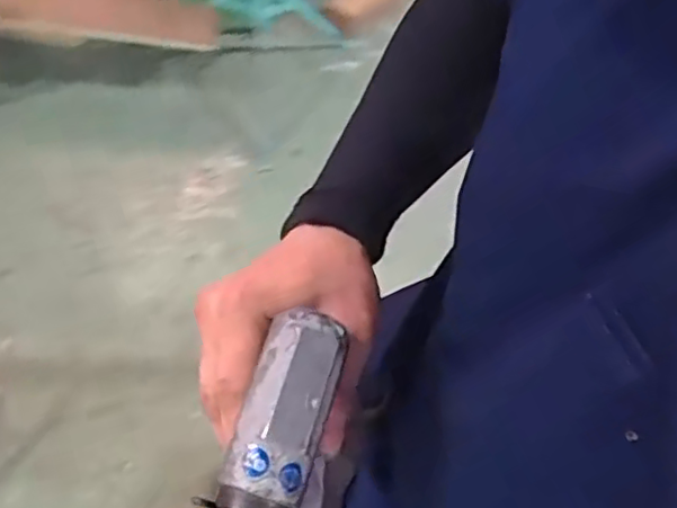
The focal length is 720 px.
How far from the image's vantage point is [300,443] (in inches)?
11.84

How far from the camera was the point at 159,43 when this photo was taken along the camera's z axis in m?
2.09

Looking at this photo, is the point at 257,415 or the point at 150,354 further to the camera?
the point at 150,354

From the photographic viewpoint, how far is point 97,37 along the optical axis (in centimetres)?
200.5

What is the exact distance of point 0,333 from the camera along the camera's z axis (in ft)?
4.86

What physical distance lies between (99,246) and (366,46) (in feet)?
4.16

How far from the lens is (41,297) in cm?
162.2

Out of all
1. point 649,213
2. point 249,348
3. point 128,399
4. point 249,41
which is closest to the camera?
point 649,213

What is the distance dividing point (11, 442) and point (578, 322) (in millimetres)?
1429

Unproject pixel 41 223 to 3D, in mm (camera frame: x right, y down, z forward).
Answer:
(-739, -75, 1734)

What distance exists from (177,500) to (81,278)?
607 mm

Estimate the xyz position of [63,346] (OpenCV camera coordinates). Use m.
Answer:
(-0.609, 0.205, 1.554)

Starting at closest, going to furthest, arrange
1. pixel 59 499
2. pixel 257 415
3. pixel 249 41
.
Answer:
1. pixel 257 415
2. pixel 59 499
3. pixel 249 41

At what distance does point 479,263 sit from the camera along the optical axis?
318mm

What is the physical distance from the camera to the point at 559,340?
27.7cm

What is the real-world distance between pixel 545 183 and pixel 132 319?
1466 mm

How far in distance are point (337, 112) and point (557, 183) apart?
6.306 feet

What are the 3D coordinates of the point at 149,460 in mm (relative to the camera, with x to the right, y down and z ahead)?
(-377, 410, 1412)

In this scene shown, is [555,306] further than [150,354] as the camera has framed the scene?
No

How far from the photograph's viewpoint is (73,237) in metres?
1.74

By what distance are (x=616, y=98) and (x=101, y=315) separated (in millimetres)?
1525

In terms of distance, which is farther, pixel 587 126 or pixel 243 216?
pixel 243 216

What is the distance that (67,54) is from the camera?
197.9 centimetres
